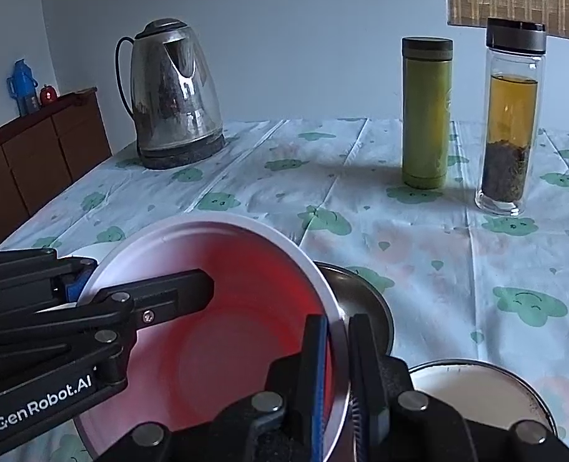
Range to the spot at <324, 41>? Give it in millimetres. 1637 millimetres or so.
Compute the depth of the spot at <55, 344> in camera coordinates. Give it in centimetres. Maybe 9.5 centimetres.
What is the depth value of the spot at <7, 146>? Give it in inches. Roughly 65.8 inches.
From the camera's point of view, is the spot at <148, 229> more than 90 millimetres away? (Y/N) Y.
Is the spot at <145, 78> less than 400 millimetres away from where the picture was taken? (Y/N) N.
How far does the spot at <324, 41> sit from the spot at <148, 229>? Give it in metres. The distance is about 1.735 metres.
